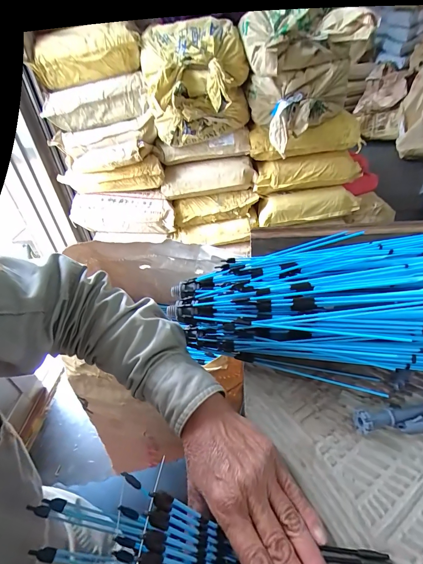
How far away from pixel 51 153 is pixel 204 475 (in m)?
1.318

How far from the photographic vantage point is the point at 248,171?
121.5 centimetres

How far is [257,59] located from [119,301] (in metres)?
0.995

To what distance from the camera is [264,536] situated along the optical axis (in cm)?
21.5

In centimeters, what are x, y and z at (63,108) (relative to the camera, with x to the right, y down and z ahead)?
(-53.7, -63.3, 108.2)

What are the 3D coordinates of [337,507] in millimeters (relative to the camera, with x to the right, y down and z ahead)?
(102, 183, 241)

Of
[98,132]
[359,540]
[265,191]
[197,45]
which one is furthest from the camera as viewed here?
[265,191]

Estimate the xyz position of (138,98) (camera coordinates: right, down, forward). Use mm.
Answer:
(-268, -672, 1086)

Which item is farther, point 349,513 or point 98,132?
point 98,132

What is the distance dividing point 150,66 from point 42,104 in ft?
1.385

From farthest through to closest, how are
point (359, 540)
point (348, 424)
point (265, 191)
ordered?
point (265, 191) > point (348, 424) > point (359, 540)

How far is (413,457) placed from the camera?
26.3 cm

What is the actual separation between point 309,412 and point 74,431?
1.044 metres

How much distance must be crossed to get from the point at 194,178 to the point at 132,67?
16.75 inches

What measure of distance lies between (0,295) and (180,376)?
175 mm

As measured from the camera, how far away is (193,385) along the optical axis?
28.6 centimetres

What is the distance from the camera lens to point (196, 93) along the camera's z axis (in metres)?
1.020

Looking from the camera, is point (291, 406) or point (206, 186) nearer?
point (291, 406)

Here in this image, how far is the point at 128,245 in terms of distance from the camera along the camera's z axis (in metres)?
0.683

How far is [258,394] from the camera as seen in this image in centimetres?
32.0

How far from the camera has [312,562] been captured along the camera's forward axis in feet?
0.680

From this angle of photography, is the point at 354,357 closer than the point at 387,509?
No

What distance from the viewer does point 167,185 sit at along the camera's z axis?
1.231 meters
